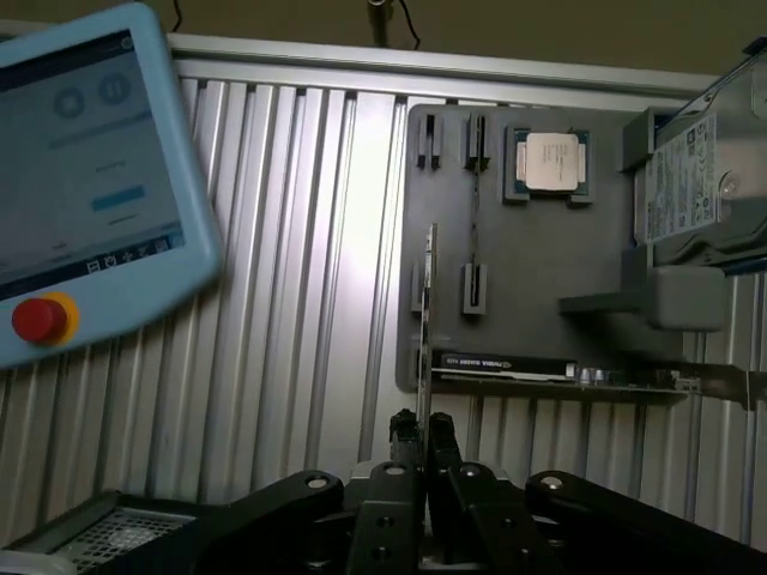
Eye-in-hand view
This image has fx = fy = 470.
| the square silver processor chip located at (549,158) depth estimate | 33.6 cm. |
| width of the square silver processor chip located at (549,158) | 4.9 cm. |
